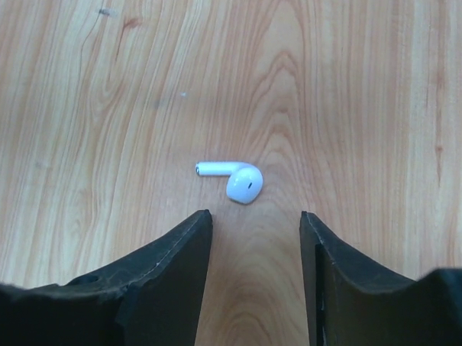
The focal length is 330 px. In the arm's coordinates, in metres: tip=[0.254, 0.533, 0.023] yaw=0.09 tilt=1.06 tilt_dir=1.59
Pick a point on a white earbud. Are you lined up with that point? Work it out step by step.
White earbud: at (233, 179)
Where the gripper would land, going straight down: (252, 221)
Error right in the picture ≈ -0.009 m
Error up in the picture ≈ 0.019 m
Picture right, in the arm's axes = (cos(yaw), sin(yaw)) = (cos(0.09), sin(0.09)) = (0.996, 0.090)
Picture up, in the arm's axes = (-sin(yaw), cos(yaw)) = (-0.090, 0.996)
Move = error right * picture right + error up * picture up = -0.009 * (0.996, 0.090) + 0.019 * (-0.090, 0.996) = (-0.011, 0.018) m
Goal = tip + move = (0.254, 0.533) + (-0.011, 0.018) = (0.243, 0.551) m
Distance to move = sqrt((-0.011)^2 + 0.018^2) = 0.021 m
Lined up (within 0.02 m)? 0.021 >= 0.02, so no
